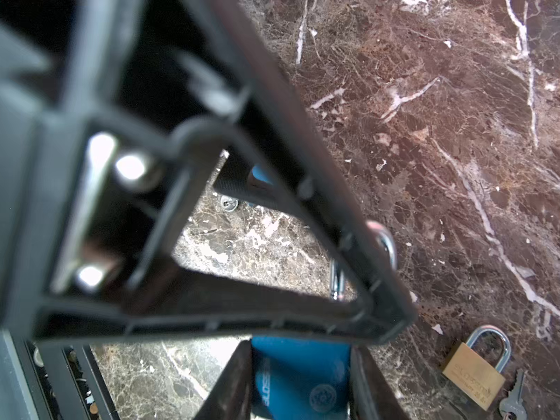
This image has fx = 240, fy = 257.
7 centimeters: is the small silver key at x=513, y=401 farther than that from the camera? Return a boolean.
True
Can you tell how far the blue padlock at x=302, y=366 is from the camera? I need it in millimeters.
72
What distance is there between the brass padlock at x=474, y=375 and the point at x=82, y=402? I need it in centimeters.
33
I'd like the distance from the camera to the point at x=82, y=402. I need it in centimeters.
22
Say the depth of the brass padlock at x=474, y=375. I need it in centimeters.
16
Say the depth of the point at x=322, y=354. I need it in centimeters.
7
